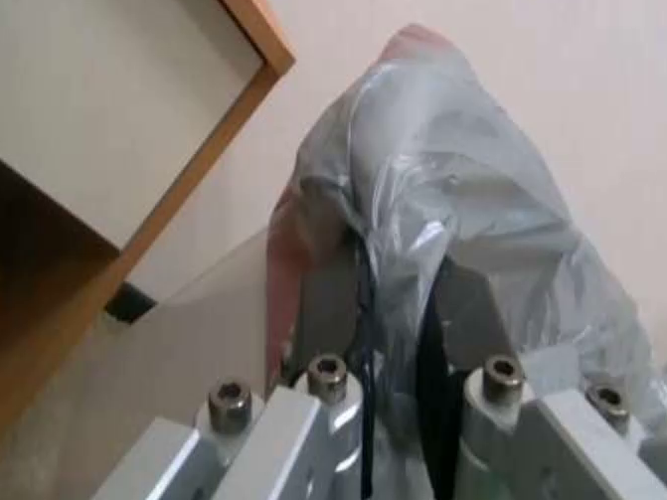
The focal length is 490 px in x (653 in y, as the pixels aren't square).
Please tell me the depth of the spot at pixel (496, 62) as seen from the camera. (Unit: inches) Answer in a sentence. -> In camera coordinates, the spot at pixel (496, 62) has a depth of 30.0 in.
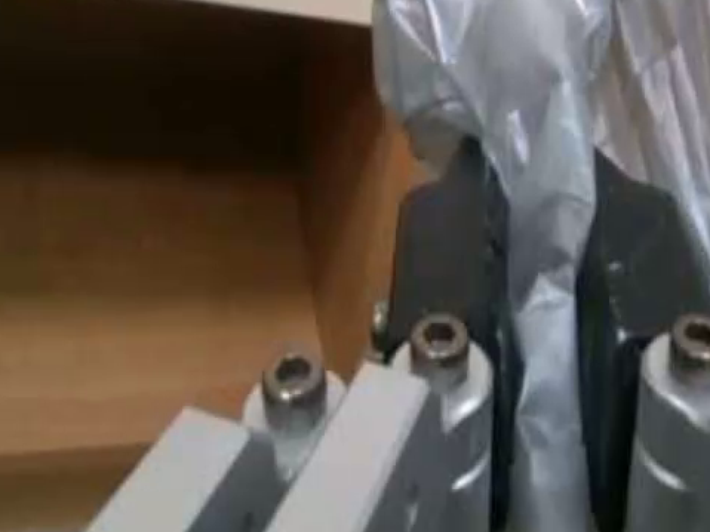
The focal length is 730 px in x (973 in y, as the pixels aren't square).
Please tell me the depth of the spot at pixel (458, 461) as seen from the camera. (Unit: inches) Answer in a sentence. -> In camera coordinates, the spot at pixel (458, 461) has a depth of 3.7 in.
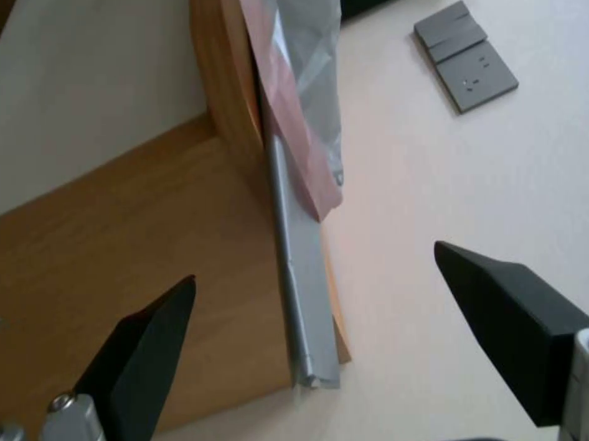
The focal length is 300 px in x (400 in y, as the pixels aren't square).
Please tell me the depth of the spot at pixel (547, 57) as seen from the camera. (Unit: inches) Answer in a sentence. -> In camera coordinates, the spot at pixel (547, 57) has a depth of 17.0 in.
